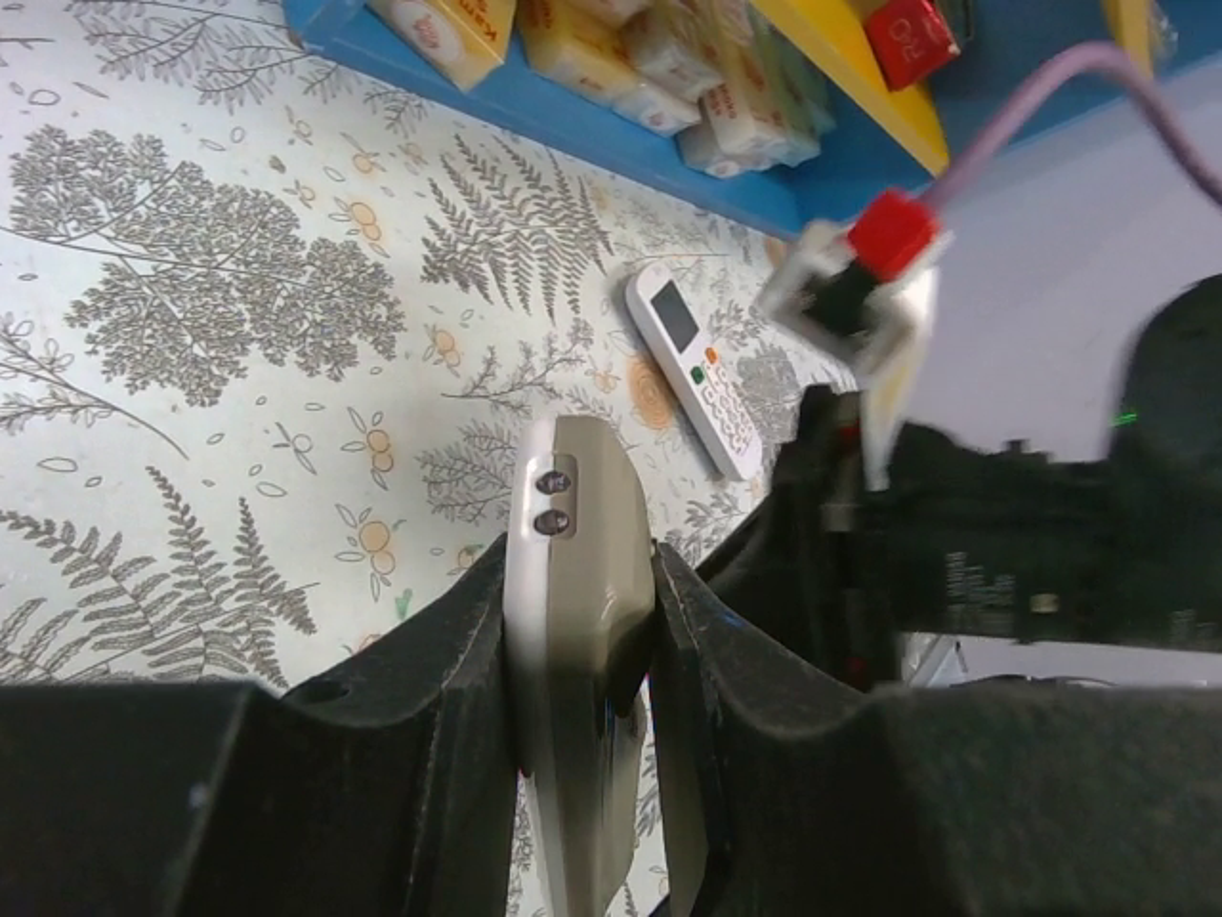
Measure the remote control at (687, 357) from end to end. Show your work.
Actual span ~ 14.2 cm
Edge pixels: (640, 273), (753, 474)
Apparent span = sqrt((753 - 640)**2 + (474 - 273)**2) = 231 px
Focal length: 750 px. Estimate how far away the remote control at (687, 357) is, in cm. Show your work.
Distance = focal length * actual span / apparent span = 750 * 14.2 / 231 = 46.1 cm
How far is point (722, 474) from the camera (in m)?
0.480
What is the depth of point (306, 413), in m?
0.261
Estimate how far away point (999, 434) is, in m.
0.711
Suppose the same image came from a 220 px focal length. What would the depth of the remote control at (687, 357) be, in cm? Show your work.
Distance = focal length * actual span / apparent span = 220 * 14.2 / 231 = 13.5 cm
